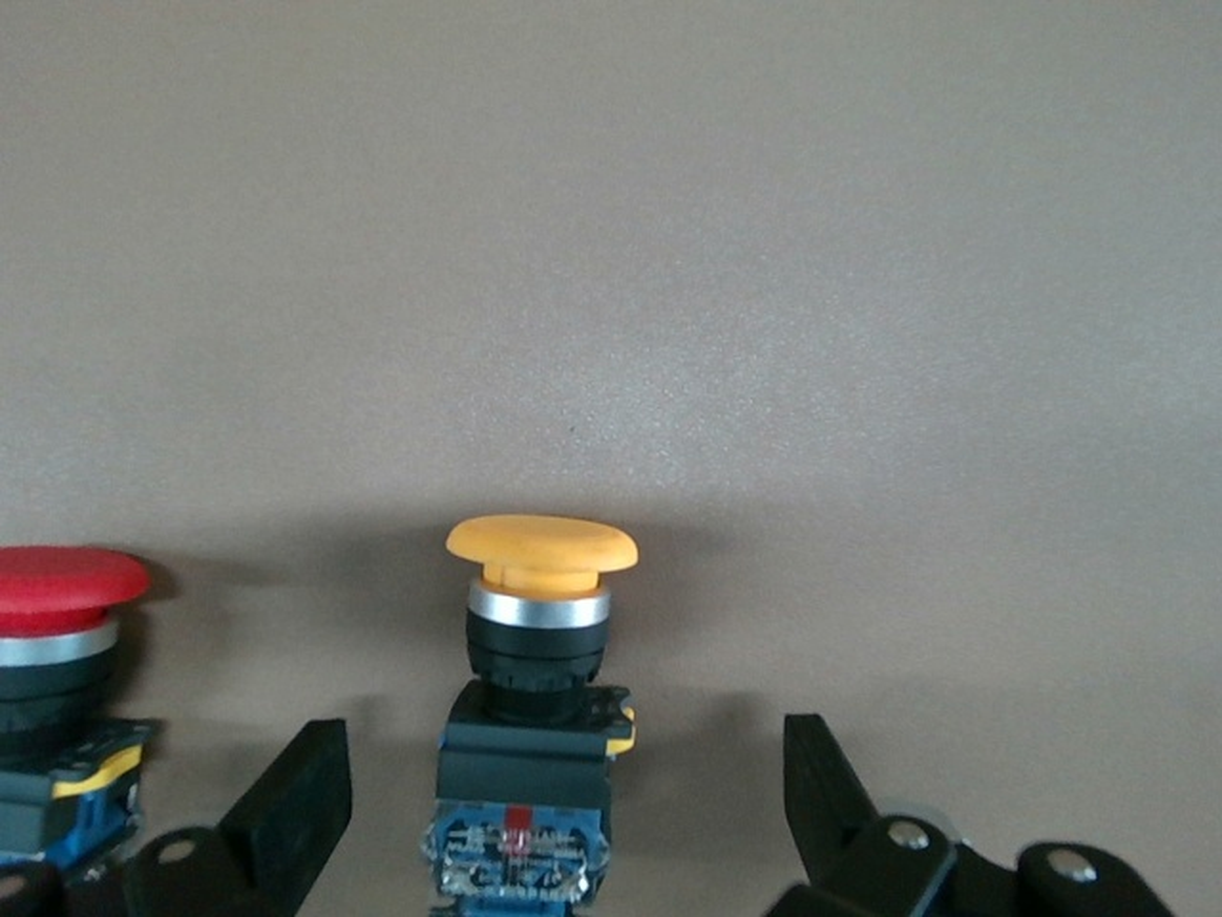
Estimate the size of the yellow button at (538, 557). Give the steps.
Actual size ≈ 3.6 cm
Edges: (464, 557), (636, 557)
Size in pixels = 636 - 464 = 172 px
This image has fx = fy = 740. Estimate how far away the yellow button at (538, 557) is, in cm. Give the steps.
Depth = focal length * actual size / size in pixels = 740 * 3.6 / 172 = 15.5 cm
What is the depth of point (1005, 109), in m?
0.17
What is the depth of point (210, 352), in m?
0.17
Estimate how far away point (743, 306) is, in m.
0.17
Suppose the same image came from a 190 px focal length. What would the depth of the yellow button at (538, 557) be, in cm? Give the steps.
Depth = focal length * actual size / size in pixels = 190 * 3.6 / 172 = 4.0 cm
